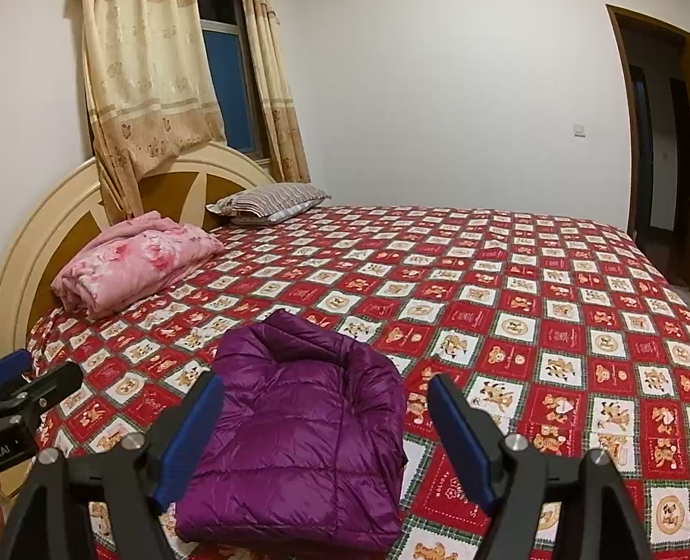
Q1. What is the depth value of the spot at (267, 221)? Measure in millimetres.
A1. 1447 millimetres

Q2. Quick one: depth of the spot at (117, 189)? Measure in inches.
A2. 41.0 inches

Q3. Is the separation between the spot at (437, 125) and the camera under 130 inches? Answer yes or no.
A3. yes

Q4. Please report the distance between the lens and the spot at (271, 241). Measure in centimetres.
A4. 121.6 centimetres

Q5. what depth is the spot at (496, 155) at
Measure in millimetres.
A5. 1906 millimetres

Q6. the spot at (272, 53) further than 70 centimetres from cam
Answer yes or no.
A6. yes

